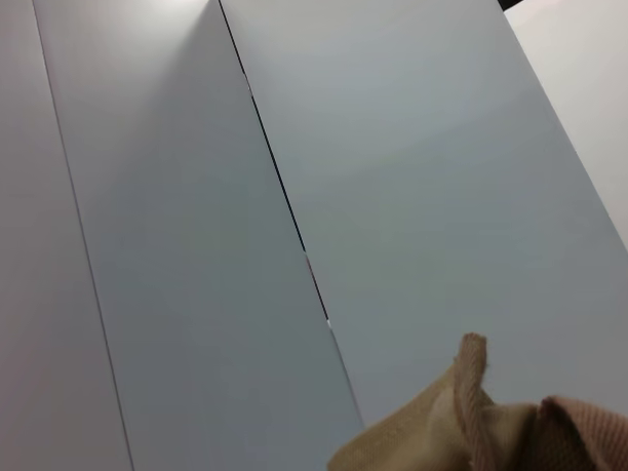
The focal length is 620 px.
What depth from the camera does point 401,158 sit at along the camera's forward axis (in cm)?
100.6

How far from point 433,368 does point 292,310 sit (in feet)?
0.748

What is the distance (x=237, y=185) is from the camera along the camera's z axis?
999 mm

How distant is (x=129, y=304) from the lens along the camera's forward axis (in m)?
0.700

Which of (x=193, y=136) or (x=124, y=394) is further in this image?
(x=193, y=136)

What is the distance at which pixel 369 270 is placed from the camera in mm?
1008

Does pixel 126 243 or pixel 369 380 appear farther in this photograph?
pixel 369 380

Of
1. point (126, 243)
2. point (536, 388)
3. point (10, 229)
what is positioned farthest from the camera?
point (536, 388)

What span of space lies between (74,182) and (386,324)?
1.678ft

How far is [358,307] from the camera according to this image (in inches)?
39.76

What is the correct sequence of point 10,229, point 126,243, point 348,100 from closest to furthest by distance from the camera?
point 10,229
point 126,243
point 348,100

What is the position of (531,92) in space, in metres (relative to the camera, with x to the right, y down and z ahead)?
(0.314, -0.207, 0.918)

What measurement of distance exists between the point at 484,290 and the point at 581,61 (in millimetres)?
2531

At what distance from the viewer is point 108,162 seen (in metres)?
0.773

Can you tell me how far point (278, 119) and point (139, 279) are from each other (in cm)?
50.8

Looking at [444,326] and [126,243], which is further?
[444,326]

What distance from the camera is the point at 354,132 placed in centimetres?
105.5

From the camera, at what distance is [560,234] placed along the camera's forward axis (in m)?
0.872

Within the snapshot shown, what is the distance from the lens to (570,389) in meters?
0.839

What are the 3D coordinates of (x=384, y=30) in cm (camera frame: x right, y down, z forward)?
(11.7, -34.3, 105.1)

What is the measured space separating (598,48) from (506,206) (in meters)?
2.489

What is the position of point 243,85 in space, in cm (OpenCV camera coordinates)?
(-13.1, -28.0, 116.9)

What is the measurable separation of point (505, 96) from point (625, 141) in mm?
2200
